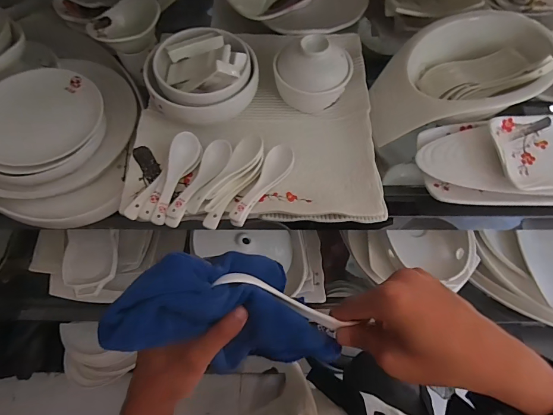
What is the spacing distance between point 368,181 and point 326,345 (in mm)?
233

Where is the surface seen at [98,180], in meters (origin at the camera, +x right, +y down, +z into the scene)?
(-0.253, -0.038, 0.496)

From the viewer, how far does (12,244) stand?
0.751m

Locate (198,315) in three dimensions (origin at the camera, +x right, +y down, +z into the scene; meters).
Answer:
(-0.058, 0.081, 0.261)

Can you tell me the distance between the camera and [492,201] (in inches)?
19.02

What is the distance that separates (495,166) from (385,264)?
0.853 feet

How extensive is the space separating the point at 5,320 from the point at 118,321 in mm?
1230

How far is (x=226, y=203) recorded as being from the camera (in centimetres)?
42.7

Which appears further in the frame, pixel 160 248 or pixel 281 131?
pixel 160 248

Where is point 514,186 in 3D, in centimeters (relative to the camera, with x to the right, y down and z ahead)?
(30.4, -2.7, 44.7)

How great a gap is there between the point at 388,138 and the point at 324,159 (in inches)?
5.05

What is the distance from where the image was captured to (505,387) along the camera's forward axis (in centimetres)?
22.7

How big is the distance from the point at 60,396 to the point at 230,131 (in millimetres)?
1451

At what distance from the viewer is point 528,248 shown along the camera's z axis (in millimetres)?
781

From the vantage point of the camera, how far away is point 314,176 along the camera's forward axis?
47.6cm

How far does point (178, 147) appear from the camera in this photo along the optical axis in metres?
0.455

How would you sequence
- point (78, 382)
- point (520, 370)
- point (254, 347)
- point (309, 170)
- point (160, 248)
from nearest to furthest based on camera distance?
point (520, 370), point (254, 347), point (309, 170), point (160, 248), point (78, 382)

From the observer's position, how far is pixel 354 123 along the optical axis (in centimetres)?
49.6

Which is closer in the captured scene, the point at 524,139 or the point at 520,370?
the point at 520,370

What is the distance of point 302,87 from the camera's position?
472 millimetres

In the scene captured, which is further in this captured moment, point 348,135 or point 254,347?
point 348,135

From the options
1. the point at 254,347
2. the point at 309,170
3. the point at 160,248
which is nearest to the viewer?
the point at 254,347

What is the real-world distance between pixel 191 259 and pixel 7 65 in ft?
1.710
